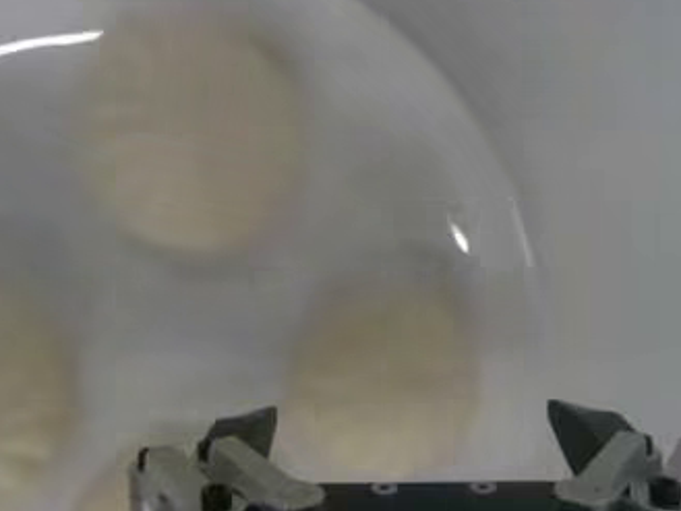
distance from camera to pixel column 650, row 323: 13.9in.
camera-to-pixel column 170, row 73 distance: 9.9in.
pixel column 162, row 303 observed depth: 10.1in.
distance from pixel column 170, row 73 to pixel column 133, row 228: 2.3in.
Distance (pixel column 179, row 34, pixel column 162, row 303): 3.8in.
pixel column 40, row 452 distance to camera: 9.2in.
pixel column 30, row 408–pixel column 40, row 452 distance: 0.6in.
